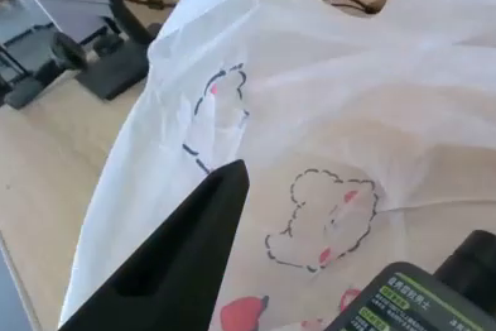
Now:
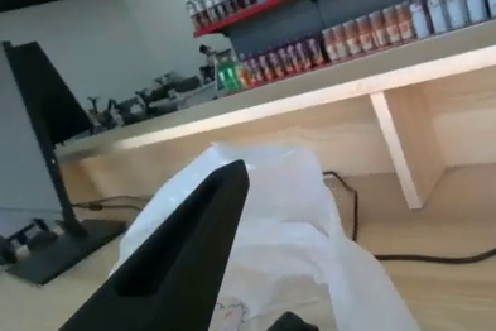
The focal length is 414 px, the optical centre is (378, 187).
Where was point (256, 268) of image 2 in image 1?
[398, 124]
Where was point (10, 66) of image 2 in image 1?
out of view
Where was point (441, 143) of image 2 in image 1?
out of view
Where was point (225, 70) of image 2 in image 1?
out of view
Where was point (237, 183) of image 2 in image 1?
on the gripper
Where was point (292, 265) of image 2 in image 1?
[469, 129]
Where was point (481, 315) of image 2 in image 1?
out of view
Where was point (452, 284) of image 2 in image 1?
out of view
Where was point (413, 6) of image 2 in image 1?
out of view
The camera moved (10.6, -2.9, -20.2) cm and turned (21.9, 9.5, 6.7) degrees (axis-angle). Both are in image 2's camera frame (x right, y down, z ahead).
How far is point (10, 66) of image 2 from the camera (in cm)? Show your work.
Match in image 1: out of view, so can't triangulate
Depth by eye ≈ 62.9 cm
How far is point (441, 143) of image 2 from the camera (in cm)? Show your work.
Match in image 1: out of view, so can't triangulate
Depth by eye ≈ 56.6 cm
